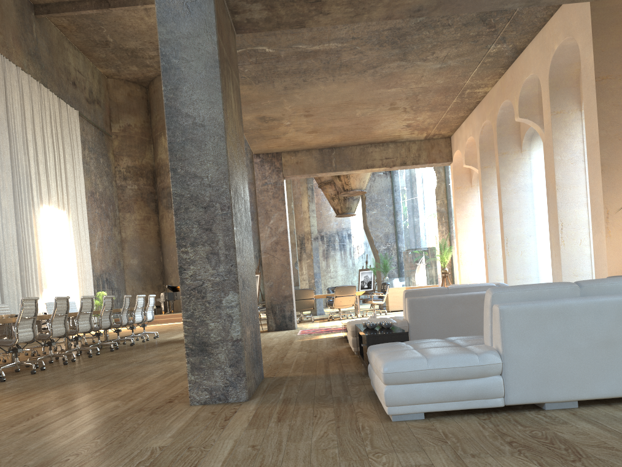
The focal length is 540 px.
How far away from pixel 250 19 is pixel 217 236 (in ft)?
7.24

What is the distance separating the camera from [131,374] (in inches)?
239

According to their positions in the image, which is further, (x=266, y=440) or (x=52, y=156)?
(x=52, y=156)

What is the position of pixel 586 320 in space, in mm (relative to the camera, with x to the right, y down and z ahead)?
(1556, 489, 3011)

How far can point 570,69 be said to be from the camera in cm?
703

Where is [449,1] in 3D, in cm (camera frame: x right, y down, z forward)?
(123, -204, 513)

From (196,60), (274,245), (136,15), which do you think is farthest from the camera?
(136,15)

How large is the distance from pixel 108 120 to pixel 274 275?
1781 cm

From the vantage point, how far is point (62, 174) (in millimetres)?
19994

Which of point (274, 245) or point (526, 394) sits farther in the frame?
point (274, 245)

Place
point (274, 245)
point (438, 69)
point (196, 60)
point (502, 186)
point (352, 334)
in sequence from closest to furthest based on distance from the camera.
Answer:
1. point (196, 60)
2. point (352, 334)
3. point (438, 69)
4. point (502, 186)
5. point (274, 245)

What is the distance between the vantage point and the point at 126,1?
2000 centimetres

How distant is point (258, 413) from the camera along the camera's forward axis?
11.4 ft

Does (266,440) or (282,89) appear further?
(282,89)

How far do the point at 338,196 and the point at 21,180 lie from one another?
35.2 feet

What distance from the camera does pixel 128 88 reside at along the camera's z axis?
2697 centimetres

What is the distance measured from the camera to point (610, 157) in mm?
5839

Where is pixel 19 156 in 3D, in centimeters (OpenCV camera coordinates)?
(-907, -236, 1723)

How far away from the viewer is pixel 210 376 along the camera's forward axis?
3951 millimetres

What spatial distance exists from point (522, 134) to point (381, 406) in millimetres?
6816

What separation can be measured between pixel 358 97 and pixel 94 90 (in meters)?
19.2

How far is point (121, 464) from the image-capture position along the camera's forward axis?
255 centimetres

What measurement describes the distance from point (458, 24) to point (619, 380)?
5.15 metres
